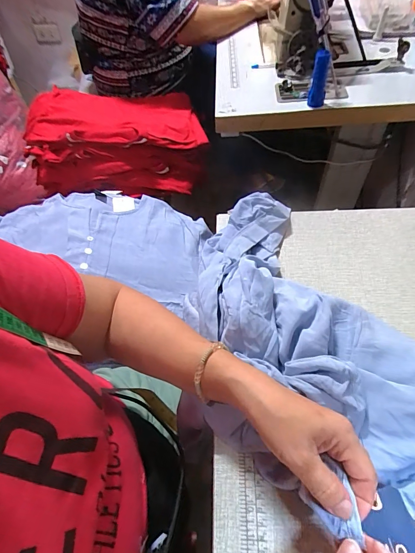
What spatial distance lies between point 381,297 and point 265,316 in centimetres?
16.6

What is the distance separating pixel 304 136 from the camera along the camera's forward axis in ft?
2.813

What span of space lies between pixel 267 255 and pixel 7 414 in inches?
13.29

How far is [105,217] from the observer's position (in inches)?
26.95

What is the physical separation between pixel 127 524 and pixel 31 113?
1060mm

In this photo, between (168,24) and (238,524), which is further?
(168,24)

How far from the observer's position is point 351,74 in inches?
29.14

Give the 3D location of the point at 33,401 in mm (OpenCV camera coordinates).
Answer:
(-132, 96, 249)

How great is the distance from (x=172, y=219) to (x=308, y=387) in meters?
0.522

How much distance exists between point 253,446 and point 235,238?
9.87 inches

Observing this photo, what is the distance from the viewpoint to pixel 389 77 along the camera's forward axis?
2.358 ft

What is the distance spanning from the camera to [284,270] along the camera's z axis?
445 millimetres

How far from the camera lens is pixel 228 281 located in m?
0.385

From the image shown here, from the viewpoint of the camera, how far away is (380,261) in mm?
443

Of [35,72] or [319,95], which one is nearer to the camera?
[319,95]

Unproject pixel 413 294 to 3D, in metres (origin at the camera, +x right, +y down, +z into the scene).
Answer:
(0.258, 0.023, 0.409)

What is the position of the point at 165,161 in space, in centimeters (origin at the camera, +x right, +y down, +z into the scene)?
(-11.6, -32.0, 90.7)

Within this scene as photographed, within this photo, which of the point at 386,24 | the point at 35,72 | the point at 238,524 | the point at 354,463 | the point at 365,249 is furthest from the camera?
the point at 35,72

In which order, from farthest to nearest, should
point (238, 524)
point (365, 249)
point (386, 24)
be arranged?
1. point (386, 24)
2. point (365, 249)
3. point (238, 524)

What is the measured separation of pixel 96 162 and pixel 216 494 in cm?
83.6

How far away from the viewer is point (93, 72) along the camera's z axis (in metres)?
1.056

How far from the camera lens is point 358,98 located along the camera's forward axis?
0.724 meters

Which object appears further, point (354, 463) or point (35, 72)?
point (35, 72)
